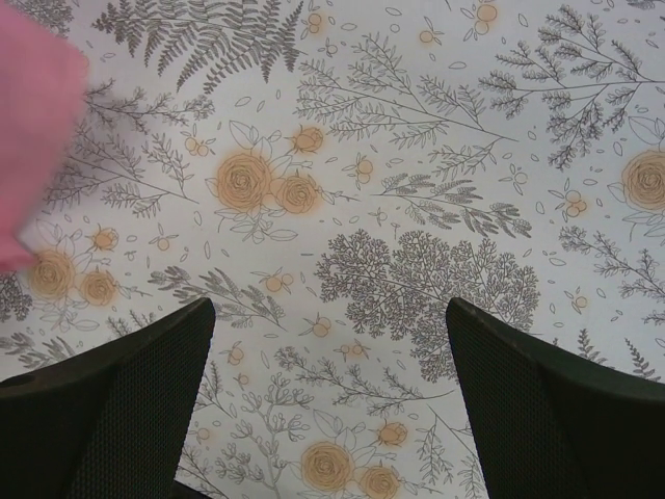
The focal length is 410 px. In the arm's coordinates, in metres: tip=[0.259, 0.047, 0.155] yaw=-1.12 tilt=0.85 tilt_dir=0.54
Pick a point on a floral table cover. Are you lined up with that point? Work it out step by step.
Floral table cover: at (326, 166)
Going straight down, the gripper lands at: (352, 274)
Gap right in the picture ~ -0.018 m
Gap up in the picture ~ 0.076 m
Picture right, in the arm's axes = (cos(yaw), sin(yaw)) = (cos(-1.12), sin(-1.12)) = (0.436, -0.900)
Picture up, in the arm's axes = (-sin(yaw), cos(yaw)) = (0.900, 0.436)
Move = gap right * picture right + gap up * picture up = -0.018 * (0.436, -0.900) + 0.076 * (0.900, 0.436) = (0.061, 0.049) m
New position = tip + move = (0.259, 0.047) + (0.061, 0.049) = (0.320, 0.096) m
Distance to move = sqrt(0.061**2 + 0.049**2) = 0.078 m
Lined up (within 0.02 m)? 0.078 >= 0.02, so no
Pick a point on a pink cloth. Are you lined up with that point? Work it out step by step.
Pink cloth: at (43, 70)
Going straight down, the gripper lands at: (352, 274)
Gap right in the picture ~ -0.227 m
Gap up in the picture ~ 0.150 m
Picture right, in the arm's axes = (cos(yaw), sin(yaw)) = (cos(-1.12), sin(-1.12)) = (0.436, -0.900)
Picture up, in the arm's axes = (-sin(yaw), cos(yaw)) = (0.900, 0.436)
Move = gap right * picture right + gap up * picture up = -0.227 * (0.436, -0.900) + 0.150 * (0.900, 0.436) = (0.036, 0.270) m
New position = tip + move = (0.259, 0.047) + (0.036, 0.270) = (0.295, 0.317) m
Distance to move = sqrt(0.036**2 + 0.270**2) = 0.272 m
Lined up (within 0.02 m)? 0.272 >= 0.02, so no
